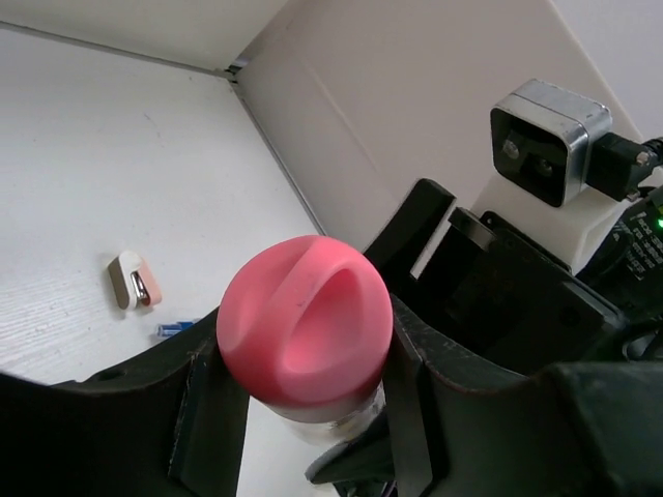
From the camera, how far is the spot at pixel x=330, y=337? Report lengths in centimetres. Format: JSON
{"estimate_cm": 8.6}
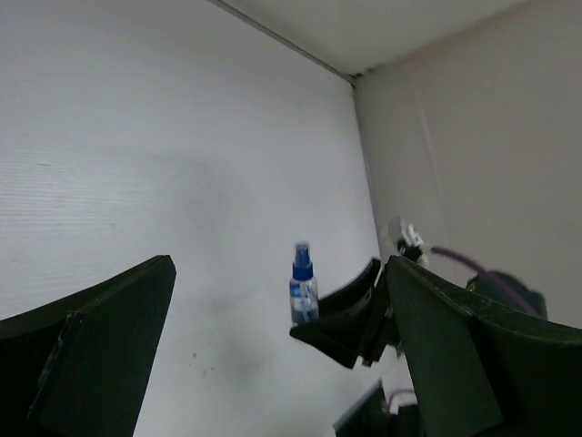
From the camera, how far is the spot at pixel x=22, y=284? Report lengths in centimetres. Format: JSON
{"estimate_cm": 29.2}
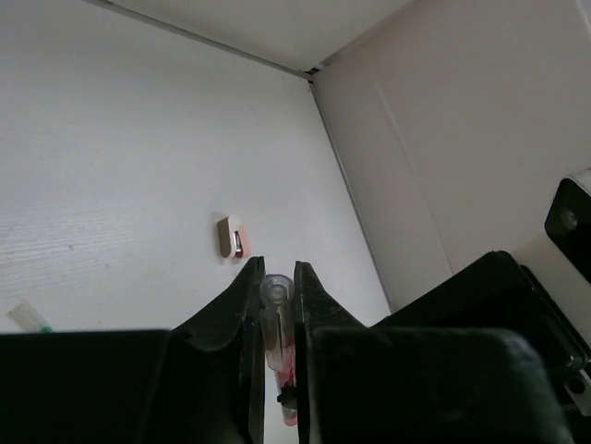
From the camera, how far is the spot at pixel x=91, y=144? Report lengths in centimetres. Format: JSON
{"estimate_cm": 42.7}
